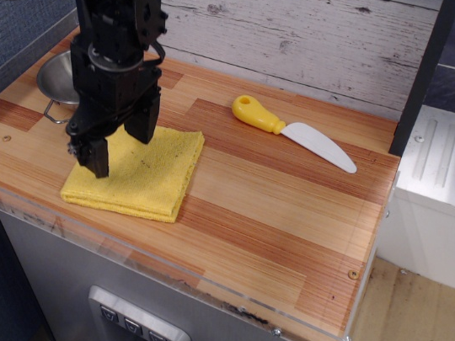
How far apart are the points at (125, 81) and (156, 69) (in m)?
0.058
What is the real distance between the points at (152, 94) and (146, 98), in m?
0.006
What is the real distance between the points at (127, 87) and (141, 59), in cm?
3.0
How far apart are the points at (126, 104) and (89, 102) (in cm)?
2.9
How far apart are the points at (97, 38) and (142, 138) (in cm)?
12.7
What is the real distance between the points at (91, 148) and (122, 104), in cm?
4.1
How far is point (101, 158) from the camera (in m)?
0.405
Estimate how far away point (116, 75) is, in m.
0.367
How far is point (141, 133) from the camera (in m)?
0.459
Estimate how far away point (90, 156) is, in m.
0.399
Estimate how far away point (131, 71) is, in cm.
38.1
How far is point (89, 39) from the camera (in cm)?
38.0
